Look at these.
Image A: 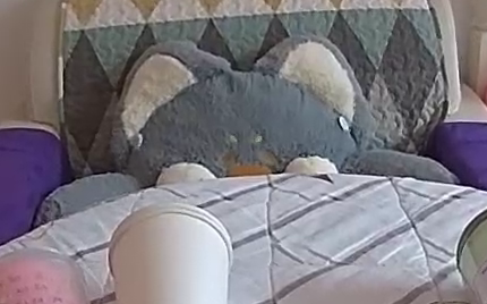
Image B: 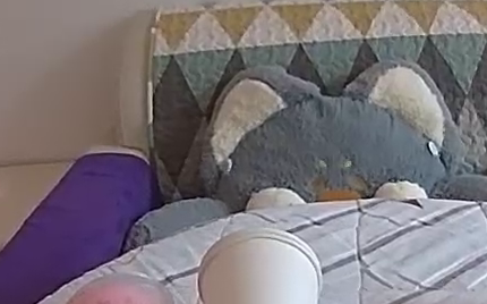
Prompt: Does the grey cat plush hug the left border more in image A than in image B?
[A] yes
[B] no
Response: A

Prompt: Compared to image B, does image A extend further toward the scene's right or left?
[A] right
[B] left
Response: A

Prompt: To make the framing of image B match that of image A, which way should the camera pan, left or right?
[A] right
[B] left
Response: A

